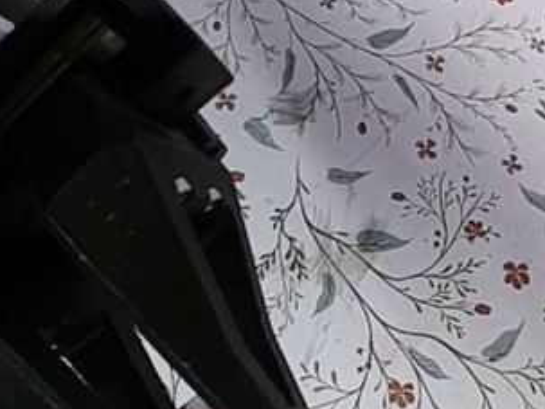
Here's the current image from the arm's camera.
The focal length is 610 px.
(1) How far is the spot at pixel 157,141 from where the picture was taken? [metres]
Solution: 0.112
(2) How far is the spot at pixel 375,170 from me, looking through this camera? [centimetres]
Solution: 37.1
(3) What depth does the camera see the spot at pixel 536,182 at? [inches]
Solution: 13.9
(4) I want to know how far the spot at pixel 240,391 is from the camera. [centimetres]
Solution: 10.6
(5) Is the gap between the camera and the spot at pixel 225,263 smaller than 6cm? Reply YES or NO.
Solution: NO
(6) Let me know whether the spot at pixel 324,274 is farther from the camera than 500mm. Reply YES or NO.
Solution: NO
